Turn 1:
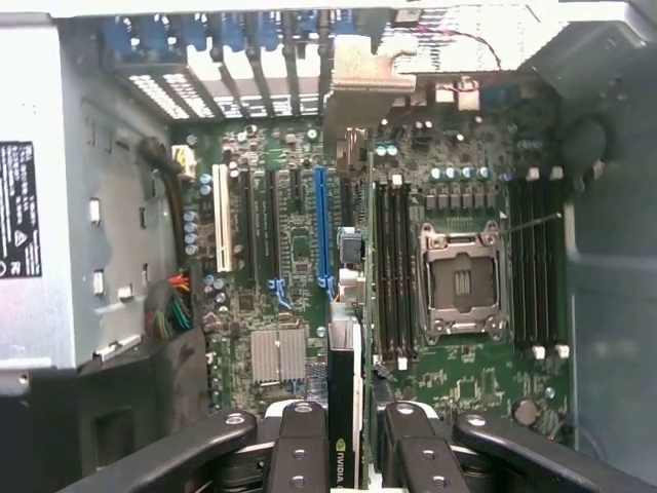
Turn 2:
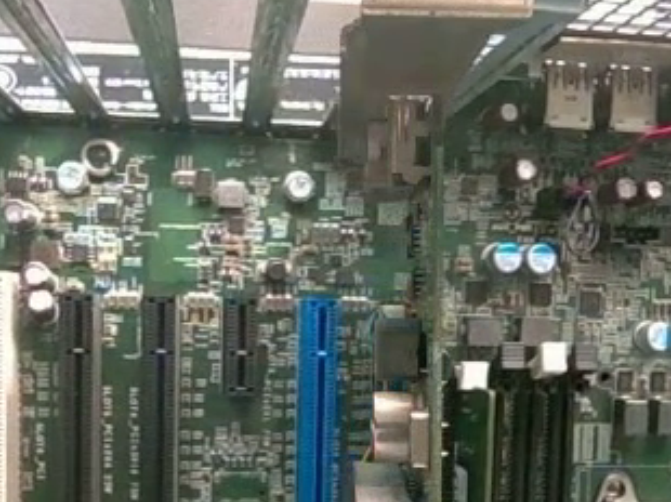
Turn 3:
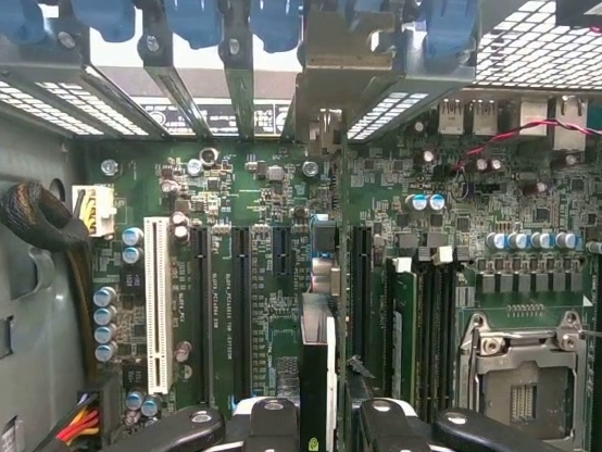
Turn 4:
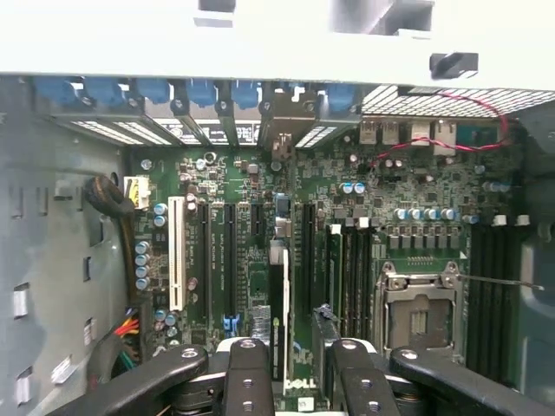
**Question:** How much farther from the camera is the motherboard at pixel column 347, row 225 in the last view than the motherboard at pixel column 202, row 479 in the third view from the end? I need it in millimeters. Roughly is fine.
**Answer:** 35 mm

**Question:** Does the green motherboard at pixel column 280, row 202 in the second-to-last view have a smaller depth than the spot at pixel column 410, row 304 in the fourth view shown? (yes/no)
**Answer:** yes

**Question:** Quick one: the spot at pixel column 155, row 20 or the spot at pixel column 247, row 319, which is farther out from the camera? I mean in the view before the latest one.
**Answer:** the spot at pixel column 247, row 319

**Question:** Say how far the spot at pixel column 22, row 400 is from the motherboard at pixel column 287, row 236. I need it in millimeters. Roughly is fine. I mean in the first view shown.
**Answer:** 204 mm

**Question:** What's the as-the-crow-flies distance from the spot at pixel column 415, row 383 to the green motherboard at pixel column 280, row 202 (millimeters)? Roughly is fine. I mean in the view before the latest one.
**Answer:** 119 mm

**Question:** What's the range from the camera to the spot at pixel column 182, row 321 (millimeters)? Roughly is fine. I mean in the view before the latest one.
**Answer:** 217 mm

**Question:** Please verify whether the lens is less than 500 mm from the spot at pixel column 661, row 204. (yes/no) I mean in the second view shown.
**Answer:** yes

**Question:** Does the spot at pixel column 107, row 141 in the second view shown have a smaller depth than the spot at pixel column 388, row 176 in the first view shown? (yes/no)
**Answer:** yes

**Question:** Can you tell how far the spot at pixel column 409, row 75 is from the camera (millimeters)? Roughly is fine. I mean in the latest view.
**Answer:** 123 mm

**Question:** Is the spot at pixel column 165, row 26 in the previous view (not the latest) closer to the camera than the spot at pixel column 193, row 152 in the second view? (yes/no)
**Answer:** yes

